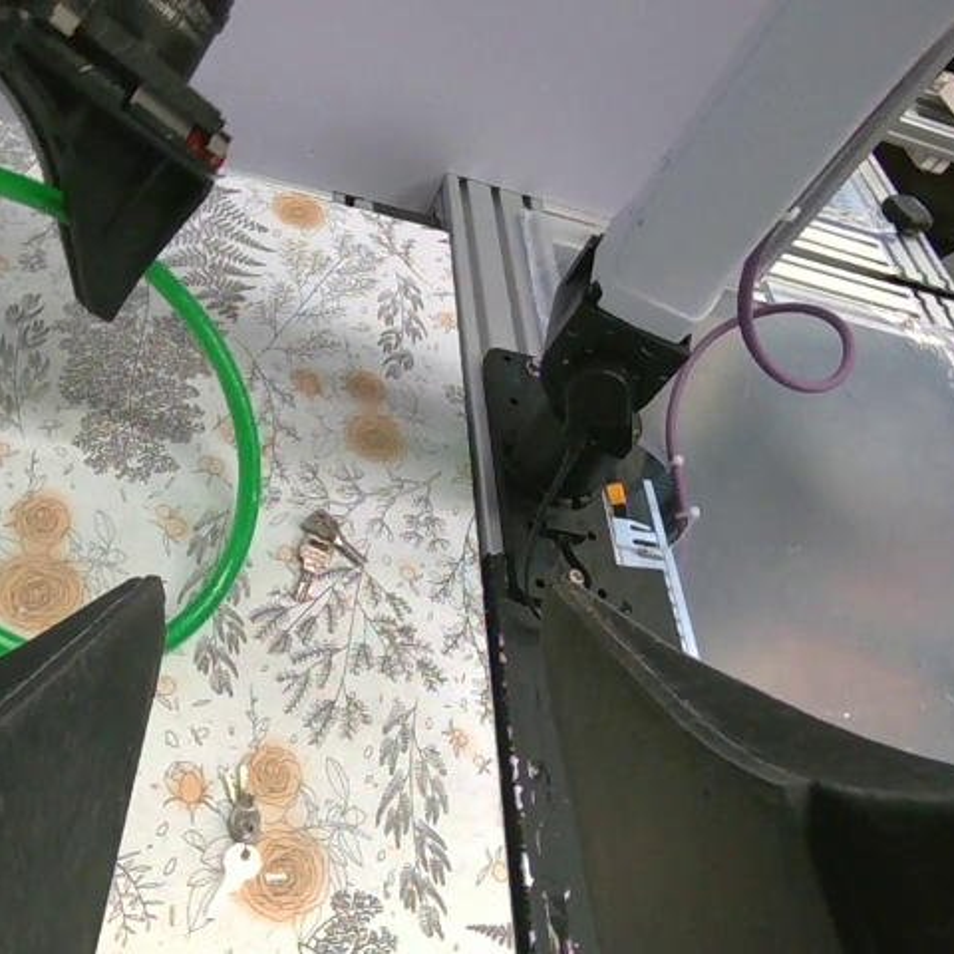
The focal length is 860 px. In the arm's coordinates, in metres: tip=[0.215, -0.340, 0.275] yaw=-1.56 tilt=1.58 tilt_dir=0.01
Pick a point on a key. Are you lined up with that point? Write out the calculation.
Key: pixel (322, 525)
Going straight down, the gripper lands at: (185, 941)
Offset right in the image ≈ 0.047 m
Offset up in the image ≈ 0.213 m
Image right, in the arm's axes = (cos(yaw), sin(yaw)) = (cos(-1.56), sin(-1.56)) = (0.011, -1.000)
Image up, in the arm's axes = (-sin(yaw), cos(yaw)) = (1.000, 0.011)
Move = offset right × image right + offset up × image up = 0.047 × (0.011, -1.000) + 0.213 × (1.000, 0.011) = (0.214, -0.045) m
Target = tip + move = (0.215, -0.340) + (0.214, -0.045) = (0.429, -0.385) m
Distance to move = √(0.214² + (-0.045)²) = 0.219 m
Lined up (within 0.02 m)? 0.219 ≥ 0.02, so no
